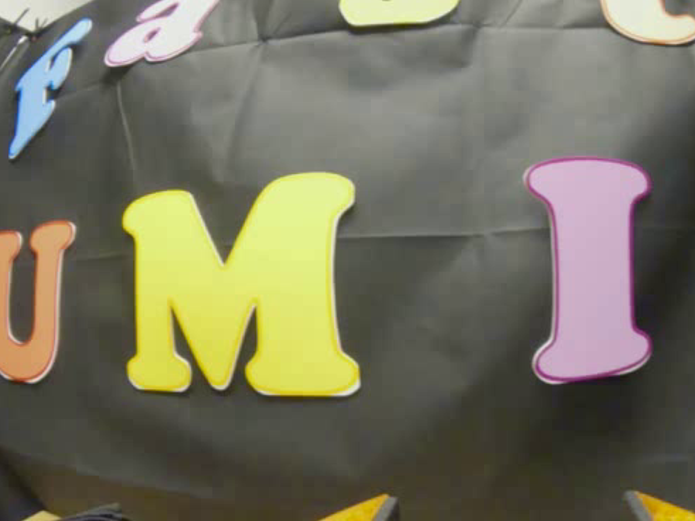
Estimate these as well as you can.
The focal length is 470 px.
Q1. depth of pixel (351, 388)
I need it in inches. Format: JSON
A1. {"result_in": 21.1}

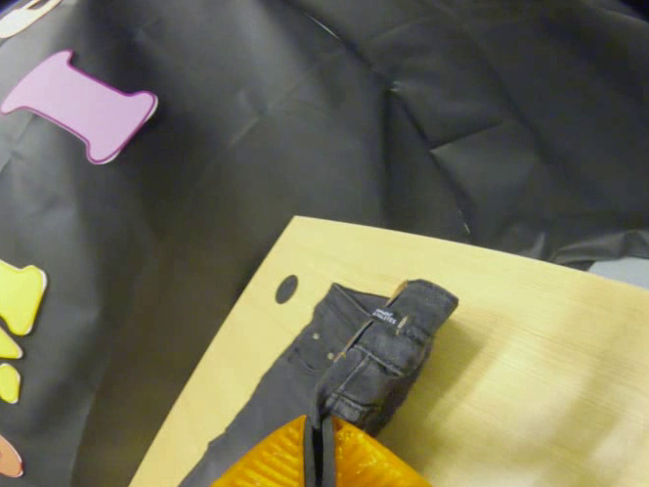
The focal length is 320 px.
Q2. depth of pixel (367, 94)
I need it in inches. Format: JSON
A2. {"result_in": 24.1}

